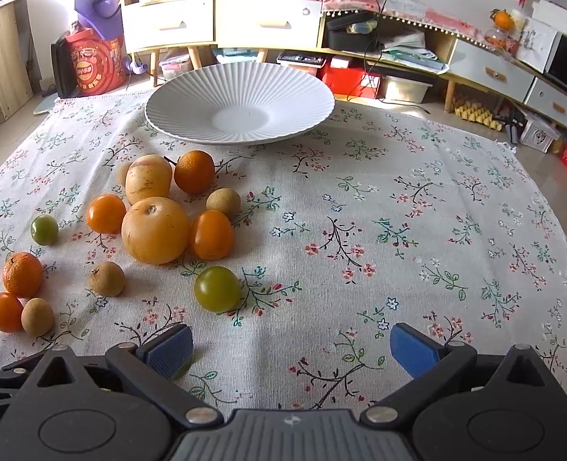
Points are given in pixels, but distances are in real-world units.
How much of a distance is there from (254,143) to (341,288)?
139 millimetres

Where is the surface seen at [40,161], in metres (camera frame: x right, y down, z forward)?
(-0.303, -0.094, 0.284)

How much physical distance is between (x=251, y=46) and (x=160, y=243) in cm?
108.2

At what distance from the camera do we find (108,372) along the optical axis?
7.0 centimetres

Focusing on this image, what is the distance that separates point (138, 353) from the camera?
8.3 centimetres

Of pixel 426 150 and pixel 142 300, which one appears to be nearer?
pixel 142 300

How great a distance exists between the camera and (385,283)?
0.685 feet

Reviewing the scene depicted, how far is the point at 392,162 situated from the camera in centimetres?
31.4

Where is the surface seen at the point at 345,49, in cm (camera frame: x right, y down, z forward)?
(22.7, -69.1, 99.3)

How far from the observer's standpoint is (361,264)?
21.8 centimetres

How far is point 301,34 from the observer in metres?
0.968

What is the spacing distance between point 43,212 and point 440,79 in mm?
1482

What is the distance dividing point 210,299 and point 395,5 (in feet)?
3.989

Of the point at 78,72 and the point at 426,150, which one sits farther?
the point at 78,72

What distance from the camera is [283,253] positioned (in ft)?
0.708

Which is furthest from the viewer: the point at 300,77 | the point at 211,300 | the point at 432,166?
the point at 300,77

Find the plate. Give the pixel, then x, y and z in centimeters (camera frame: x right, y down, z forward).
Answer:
[240, 103], at (-5.5, -16.1, 36.2)

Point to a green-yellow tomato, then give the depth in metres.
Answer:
(216, 288), 0.179 metres

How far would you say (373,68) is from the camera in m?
1.051
